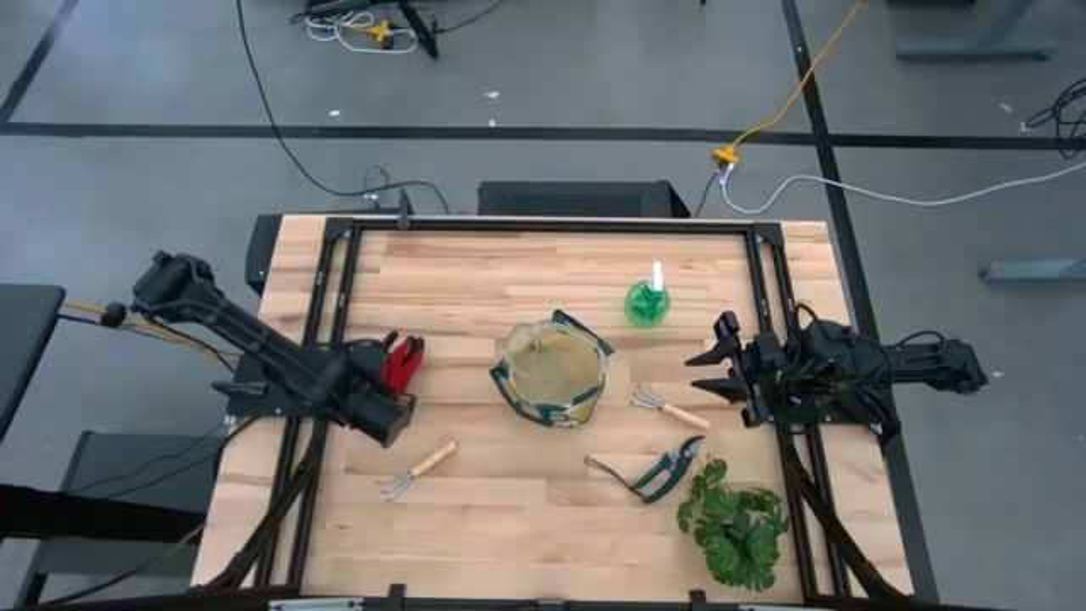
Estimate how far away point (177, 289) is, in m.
0.713
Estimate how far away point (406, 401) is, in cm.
87.0
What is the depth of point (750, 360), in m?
0.838
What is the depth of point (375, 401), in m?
0.766
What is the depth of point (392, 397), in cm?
87.1
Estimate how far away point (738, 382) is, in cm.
81.5
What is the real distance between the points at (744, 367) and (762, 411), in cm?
7.8
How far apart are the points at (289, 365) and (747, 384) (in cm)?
66.0
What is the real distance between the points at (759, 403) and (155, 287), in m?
0.844
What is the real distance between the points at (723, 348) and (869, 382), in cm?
29.5
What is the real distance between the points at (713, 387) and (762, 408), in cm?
7.6
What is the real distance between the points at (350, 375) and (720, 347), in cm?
55.2
